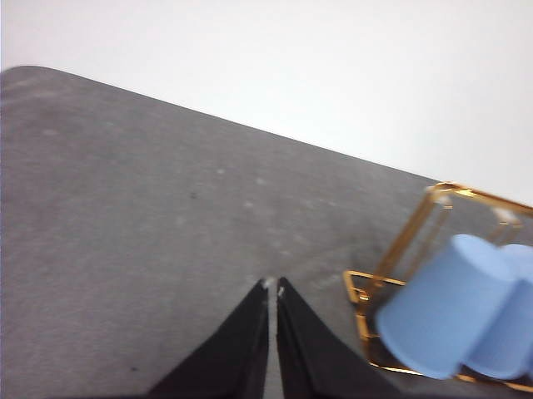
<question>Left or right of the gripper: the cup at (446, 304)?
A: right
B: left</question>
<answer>A</answer>
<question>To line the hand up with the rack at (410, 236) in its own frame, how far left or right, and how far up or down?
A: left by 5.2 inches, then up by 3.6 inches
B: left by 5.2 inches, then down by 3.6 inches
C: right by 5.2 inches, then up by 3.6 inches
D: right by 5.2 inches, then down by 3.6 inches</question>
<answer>D</answer>
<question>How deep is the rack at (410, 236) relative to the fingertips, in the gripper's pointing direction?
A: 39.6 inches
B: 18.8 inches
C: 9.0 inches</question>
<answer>C</answer>
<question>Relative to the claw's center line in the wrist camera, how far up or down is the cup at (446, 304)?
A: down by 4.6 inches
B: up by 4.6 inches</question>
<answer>A</answer>
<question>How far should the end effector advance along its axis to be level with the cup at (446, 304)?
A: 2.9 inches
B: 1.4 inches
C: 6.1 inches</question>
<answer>C</answer>
